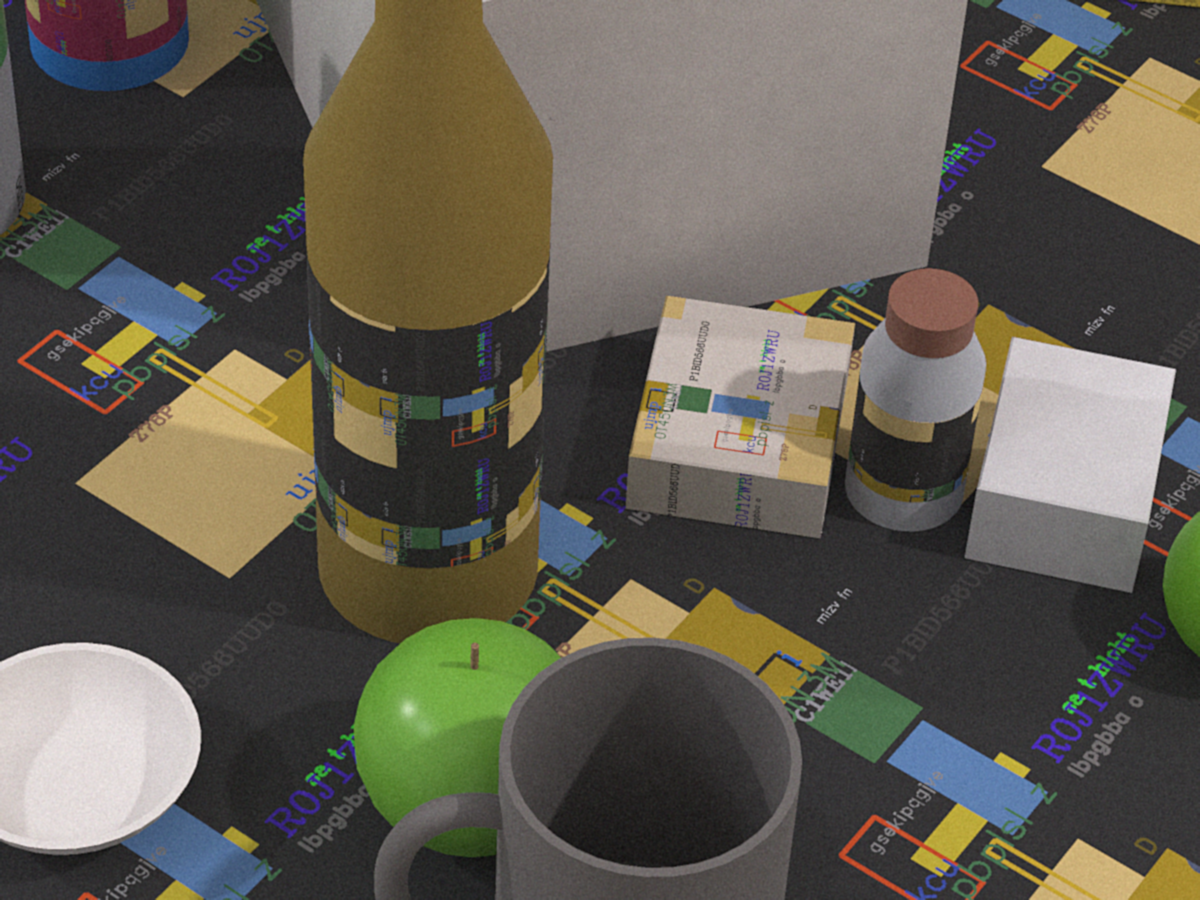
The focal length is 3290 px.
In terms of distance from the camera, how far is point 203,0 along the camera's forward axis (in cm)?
134.2

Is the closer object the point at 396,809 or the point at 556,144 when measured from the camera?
the point at 396,809

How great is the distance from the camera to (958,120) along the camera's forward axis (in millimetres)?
1308

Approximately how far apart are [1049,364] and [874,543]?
90mm

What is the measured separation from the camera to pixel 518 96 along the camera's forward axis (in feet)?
3.229

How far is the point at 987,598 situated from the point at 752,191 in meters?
0.173

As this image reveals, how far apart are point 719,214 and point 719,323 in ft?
0.132

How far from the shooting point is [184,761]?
1051 millimetres

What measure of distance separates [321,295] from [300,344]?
193 mm

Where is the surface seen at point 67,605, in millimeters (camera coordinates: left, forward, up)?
(181, 1118, -53)

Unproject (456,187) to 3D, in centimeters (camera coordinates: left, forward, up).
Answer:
(4.2, 97.1, 7.7)

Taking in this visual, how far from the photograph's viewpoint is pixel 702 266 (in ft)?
3.959

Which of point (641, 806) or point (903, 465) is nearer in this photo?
point (641, 806)

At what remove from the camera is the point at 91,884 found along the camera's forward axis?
3.409ft

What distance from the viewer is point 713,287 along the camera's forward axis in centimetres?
121.7

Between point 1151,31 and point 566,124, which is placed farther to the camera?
point 1151,31

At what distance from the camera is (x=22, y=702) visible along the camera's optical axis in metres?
1.074
